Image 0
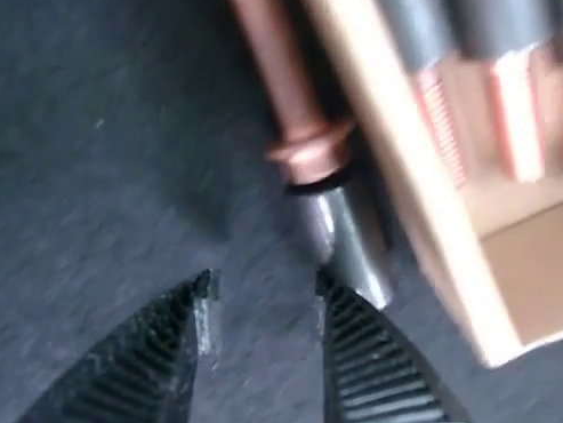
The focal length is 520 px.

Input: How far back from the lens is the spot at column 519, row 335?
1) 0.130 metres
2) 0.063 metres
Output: 1
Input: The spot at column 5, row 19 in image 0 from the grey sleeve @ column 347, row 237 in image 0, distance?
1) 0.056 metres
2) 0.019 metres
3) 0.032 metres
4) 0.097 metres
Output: 4
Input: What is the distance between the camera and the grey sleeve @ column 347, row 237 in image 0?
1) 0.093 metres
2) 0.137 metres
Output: 2
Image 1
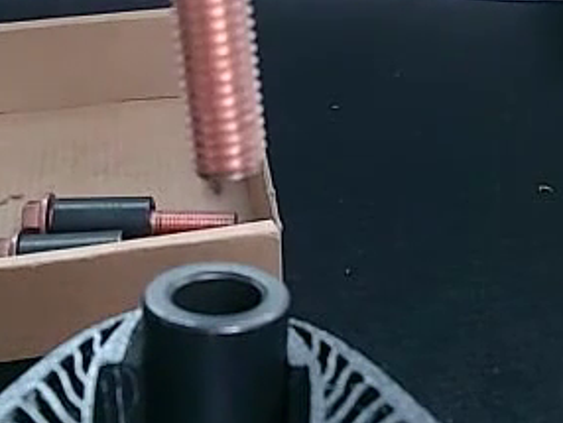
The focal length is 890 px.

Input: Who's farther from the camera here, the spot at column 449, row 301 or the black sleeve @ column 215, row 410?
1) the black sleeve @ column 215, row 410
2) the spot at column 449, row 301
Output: 2
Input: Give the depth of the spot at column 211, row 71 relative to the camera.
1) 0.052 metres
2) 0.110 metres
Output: 2
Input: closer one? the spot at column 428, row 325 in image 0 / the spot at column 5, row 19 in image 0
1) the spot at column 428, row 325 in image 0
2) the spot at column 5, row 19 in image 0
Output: 2
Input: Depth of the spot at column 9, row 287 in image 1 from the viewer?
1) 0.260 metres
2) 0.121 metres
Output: 1
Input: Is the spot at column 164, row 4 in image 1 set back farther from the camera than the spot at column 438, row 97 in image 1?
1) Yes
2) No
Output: 1
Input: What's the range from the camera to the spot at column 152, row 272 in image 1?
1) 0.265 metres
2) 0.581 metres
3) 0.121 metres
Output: 1
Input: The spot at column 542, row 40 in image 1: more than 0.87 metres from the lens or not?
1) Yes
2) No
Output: 2
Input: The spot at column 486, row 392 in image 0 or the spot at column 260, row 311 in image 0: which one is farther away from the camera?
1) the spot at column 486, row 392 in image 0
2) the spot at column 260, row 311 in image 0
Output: 1
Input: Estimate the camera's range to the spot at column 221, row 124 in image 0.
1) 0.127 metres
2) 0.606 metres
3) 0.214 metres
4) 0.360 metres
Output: 1
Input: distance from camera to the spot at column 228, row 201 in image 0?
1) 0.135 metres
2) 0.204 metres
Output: 1
